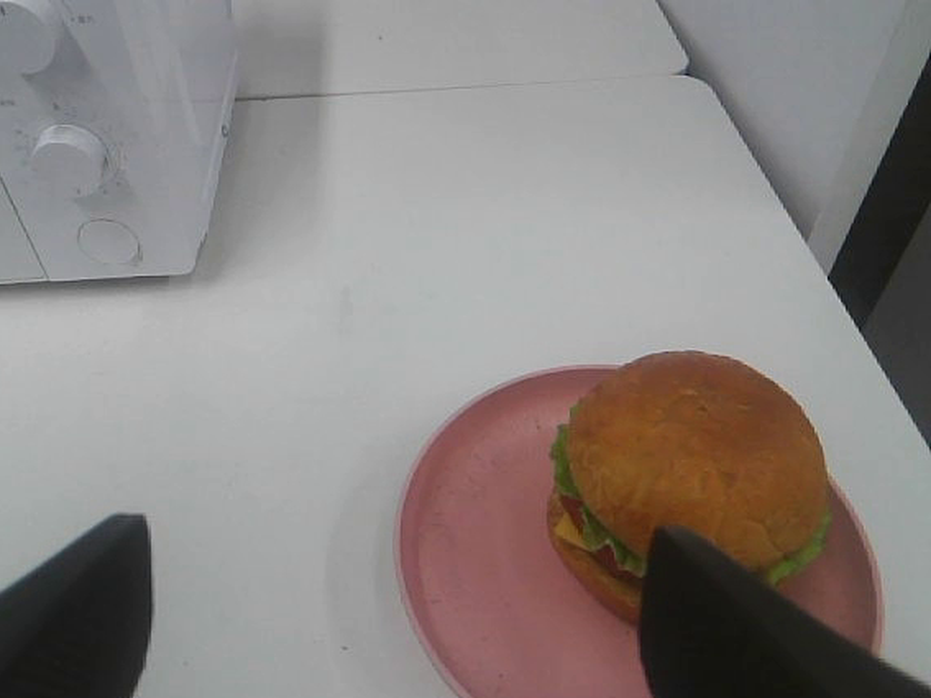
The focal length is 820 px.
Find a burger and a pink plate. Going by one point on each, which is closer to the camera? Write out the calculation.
Burger: at (693, 468), depth ≈ 28.9 cm
Pink plate: at (488, 575), depth ≈ 35.5 cm
Depths: 28.9 < 35.5
Closer: burger
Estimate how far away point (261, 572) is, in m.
0.391
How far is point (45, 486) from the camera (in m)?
0.440
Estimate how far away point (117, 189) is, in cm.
47.3
